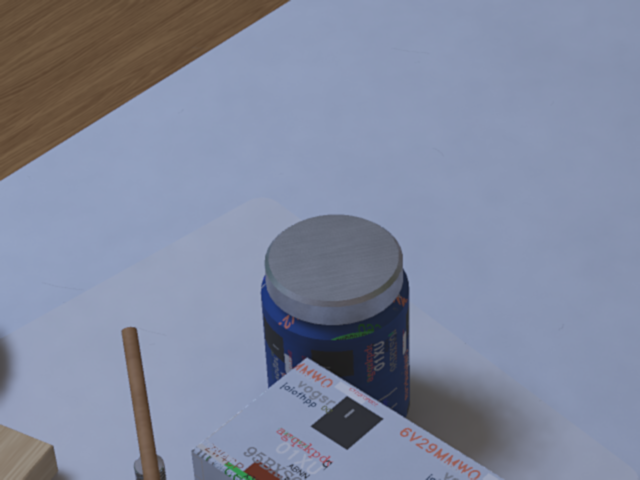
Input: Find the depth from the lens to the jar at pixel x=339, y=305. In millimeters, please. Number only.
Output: 829
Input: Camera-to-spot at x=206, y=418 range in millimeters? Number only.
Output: 917
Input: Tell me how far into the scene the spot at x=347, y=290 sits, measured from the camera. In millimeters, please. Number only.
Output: 834
